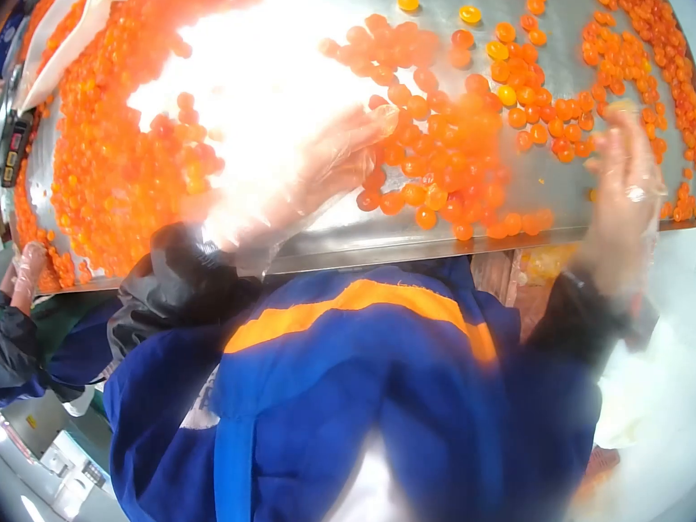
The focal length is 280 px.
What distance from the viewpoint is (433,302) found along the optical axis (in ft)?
0.721

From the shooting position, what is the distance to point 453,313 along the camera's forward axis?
0.212 meters

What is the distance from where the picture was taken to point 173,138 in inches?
11.87

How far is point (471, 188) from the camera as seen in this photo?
0.286m

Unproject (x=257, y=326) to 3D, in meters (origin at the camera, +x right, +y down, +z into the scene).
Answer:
(-0.073, 0.053, 0.212)

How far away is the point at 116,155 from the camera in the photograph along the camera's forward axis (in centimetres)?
32.0

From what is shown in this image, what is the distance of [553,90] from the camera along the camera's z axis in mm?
230

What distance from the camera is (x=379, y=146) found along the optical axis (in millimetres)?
290

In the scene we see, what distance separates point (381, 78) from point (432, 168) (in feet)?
0.388

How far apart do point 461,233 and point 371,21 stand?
273 millimetres

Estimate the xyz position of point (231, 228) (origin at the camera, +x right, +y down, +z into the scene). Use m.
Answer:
(-0.098, -0.027, 0.219)

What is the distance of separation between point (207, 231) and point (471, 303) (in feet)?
0.865

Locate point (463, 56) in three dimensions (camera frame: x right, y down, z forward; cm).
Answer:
(12.9, -23.2, 23.4)

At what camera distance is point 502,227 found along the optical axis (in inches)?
11.65

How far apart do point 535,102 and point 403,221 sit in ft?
0.738

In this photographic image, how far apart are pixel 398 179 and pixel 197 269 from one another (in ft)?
0.751

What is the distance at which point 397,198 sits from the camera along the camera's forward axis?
1.001 ft
